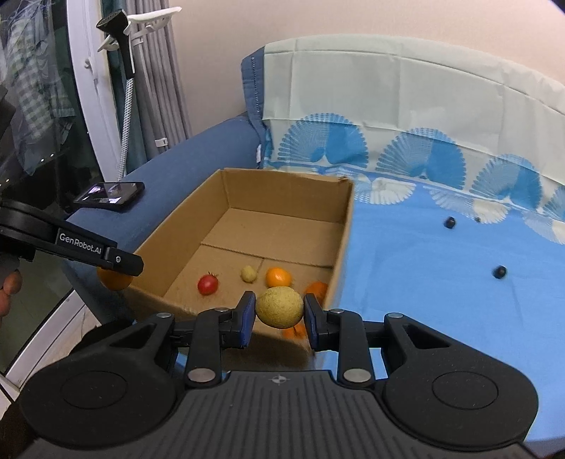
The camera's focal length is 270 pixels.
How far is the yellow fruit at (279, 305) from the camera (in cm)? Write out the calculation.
True size ≈ 2.2 cm
Endpoints: (279, 286), (279, 328)
Size in the image = 328 - 286 = 42 px
Distance = focal length · true size / size in the image = 270 · 2.2 / 42 = 14.1 cm
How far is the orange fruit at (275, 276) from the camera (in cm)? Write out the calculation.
True size ≈ 4.0 cm
Endpoints: (265, 277), (291, 276)
Size in the image = √((291 - 265)² + (277 - 276)²) = 26 px
Distance = focal length · true size / size in the image = 270 · 4.0 / 26 = 41.5 cm
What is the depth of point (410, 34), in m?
0.57
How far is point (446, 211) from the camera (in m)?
0.57
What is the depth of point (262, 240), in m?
0.52
